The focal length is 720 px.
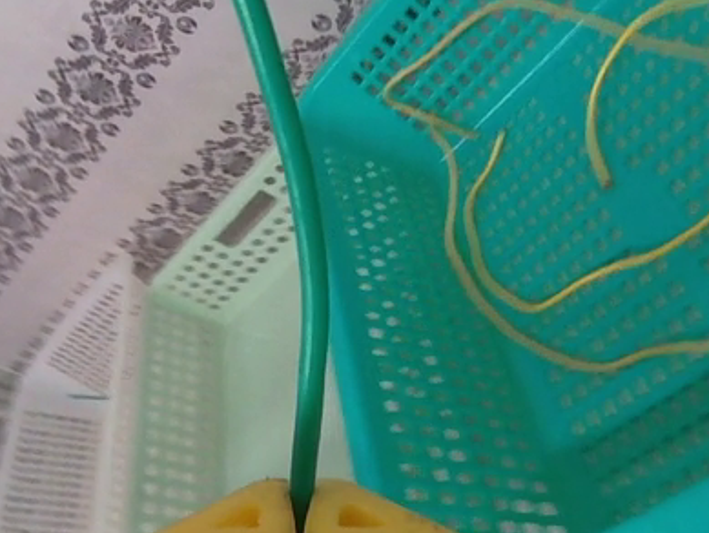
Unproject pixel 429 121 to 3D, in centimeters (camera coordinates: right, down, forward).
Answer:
(4.7, -9.4, 46.6)

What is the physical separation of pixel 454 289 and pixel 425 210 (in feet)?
0.21

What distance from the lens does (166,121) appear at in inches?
22.32

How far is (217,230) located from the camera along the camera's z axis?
1.900 ft

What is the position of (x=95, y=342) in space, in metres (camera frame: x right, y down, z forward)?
(-0.268, 0.078, 0.725)

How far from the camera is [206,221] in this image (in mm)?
575

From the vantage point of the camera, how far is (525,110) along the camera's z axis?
1.479ft

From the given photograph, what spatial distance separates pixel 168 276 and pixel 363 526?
1.832 ft

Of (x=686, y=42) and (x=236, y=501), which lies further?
(x=686, y=42)

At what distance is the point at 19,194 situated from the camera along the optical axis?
61.4 centimetres

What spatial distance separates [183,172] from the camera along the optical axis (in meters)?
0.61

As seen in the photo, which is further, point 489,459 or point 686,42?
point 686,42

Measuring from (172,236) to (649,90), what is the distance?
0.44 metres

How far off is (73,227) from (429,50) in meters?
0.38

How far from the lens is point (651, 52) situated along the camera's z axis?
0.39 metres

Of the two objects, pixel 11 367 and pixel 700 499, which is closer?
pixel 700 499

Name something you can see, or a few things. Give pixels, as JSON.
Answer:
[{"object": "green cable", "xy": [299, 168]}]

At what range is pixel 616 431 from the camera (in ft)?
1.08
